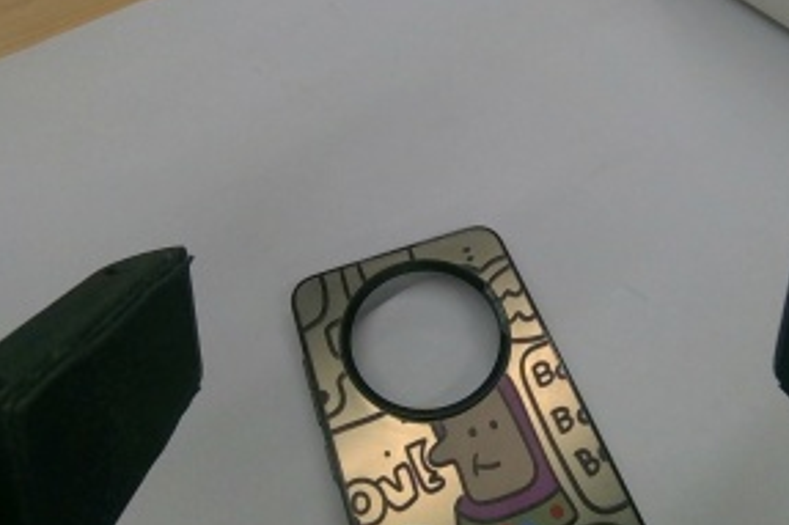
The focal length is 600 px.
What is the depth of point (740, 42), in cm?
28.8
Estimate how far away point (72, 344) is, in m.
0.06
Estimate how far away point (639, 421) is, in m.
0.19
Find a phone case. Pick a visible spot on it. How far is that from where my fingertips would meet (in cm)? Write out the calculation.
Where the fingertips would meet: pixel (475, 270), depth ≈ 11.4 cm
Phone case: pixel (460, 427), depth ≈ 18.5 cm
Ahead = object depth − fingertip depth = 18.5 − 11.4 = 7.1 cm
Right of the fingertips ≈ 0.2 cm
Down from the fingertips ≈ 5.3 cm
Total distance = √(ahead² + right² + down²) = √(7.1² + 0.2² + 5.3²) = 8.9 cm
